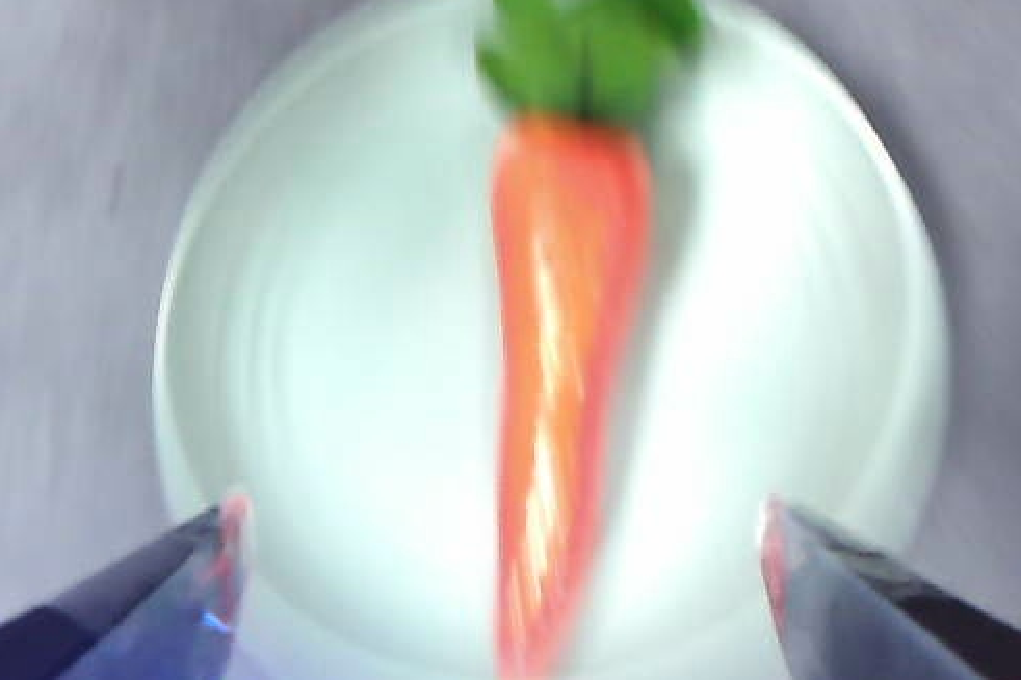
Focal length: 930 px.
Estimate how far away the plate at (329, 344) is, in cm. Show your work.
True size ≈ 22.1 cm
Opposite edges: (157, 342), (947, 404)
Size in pixels = √((947 − 157)² + (404 − 342)²) = 792 px
Distance = focal length × true size ÷ size in pixels = 930 × 22.1 ÷ 792 = 26.0 cm
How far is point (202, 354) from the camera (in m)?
0.291
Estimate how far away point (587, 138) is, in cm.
22.6
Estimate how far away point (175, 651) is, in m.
0.099
